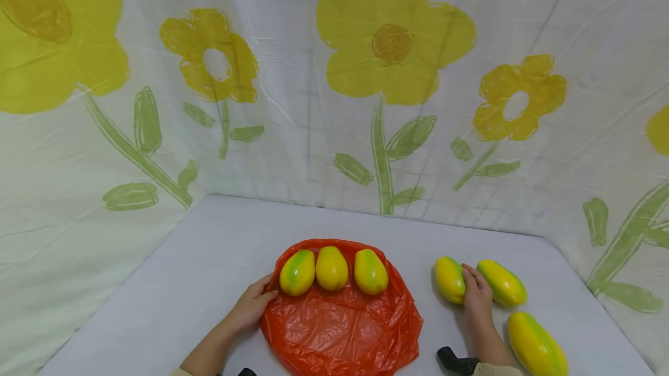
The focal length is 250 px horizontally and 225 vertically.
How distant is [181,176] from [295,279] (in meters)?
0.394

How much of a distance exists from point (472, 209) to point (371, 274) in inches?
14.34

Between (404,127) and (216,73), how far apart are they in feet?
1.318

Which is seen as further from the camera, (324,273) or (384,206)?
(384,206)

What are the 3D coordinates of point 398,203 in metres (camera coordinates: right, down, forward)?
(0.166, 0.046, 0.682)

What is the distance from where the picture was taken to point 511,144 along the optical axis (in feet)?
1.768

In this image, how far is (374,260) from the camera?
1.715 feet

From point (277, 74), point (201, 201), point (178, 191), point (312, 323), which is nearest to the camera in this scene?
point (312, 323)

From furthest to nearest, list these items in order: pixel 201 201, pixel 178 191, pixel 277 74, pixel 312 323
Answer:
pixel 201 201, pixel 178 191, pixel 277 74, pixel 312 323

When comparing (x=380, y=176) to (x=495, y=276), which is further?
(x=380, y=176)

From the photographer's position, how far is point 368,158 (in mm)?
594

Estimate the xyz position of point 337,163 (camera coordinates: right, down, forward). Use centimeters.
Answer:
(-0.3, -6.8, 61.9)

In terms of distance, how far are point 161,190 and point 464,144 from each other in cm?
66.9

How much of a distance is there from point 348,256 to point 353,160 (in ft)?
0.825

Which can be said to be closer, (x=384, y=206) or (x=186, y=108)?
(x=186, y=108)

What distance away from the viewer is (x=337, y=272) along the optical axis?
1.618ft

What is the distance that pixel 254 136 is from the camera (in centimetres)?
59.0

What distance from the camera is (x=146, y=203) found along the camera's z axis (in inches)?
19.31

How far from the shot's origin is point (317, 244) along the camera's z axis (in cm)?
54.5

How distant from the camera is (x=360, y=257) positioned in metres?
0.532

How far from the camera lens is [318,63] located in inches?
18.97

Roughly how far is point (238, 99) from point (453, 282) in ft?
2.022

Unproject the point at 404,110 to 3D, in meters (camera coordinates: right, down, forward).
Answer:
(0.137, -0.180, 0.513)
